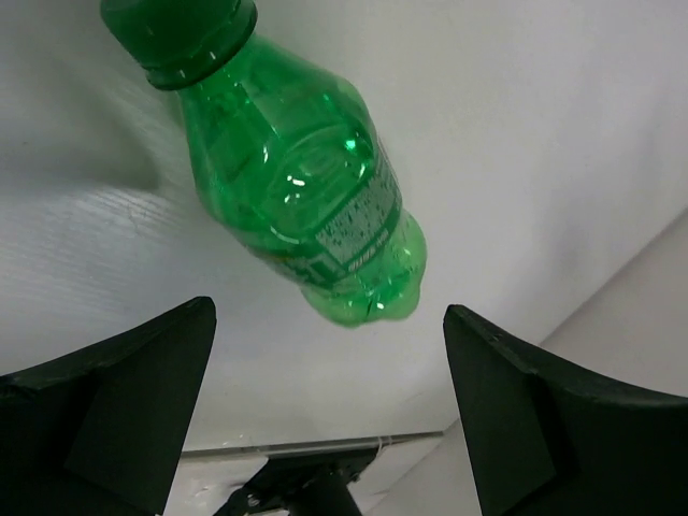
- How far do the arm's fingertips sit from the green bottle @ (302, 183)?
- 0.050m
